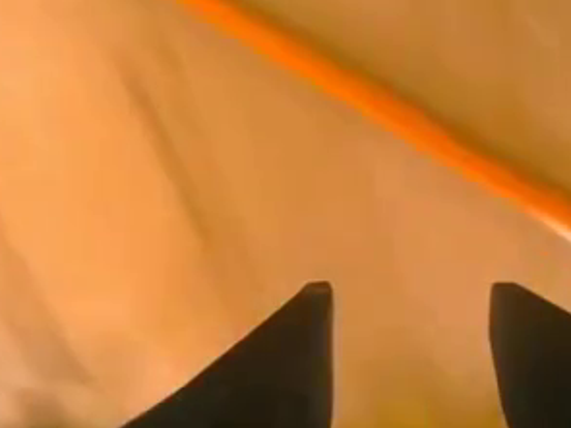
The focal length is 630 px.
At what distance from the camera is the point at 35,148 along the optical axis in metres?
0.202

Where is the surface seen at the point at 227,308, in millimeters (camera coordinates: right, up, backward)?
(-18, -31, -207)

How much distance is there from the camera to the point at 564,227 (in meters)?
0.155

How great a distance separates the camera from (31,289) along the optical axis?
0.232 metres

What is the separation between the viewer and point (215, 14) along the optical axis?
0.159 meters

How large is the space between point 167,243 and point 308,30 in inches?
3.28

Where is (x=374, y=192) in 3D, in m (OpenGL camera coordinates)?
(0.025, 0.006, -0.171)

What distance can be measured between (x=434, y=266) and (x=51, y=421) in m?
0.179

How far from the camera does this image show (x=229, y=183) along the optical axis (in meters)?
0.185

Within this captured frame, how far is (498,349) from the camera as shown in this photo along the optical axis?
9.4 centimetres

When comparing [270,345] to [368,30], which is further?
[368,30]

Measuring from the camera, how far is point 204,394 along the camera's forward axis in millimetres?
67

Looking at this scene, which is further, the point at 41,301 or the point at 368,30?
the point at 41,301

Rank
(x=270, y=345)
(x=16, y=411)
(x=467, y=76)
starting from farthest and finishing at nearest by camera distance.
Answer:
(x=16, y=411), (x=467, y=76), (x=270, y=345)

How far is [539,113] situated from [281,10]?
6.8 centimetres

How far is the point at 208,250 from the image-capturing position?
199 millimetres

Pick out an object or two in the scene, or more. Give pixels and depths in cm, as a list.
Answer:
- orange pencil (364, 103): 15.7 cm

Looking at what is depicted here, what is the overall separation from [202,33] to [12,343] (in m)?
0.153
